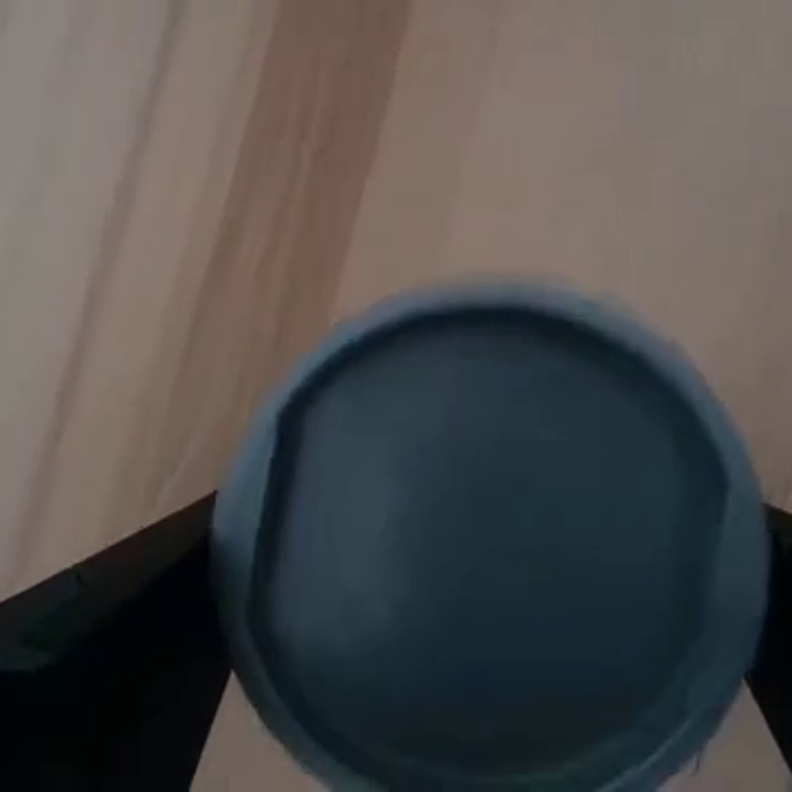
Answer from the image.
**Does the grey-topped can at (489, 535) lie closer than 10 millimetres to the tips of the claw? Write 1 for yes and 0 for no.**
0

